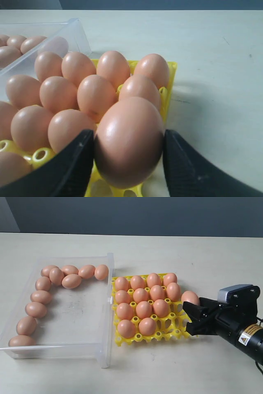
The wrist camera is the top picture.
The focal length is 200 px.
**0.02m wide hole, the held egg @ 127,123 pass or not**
no

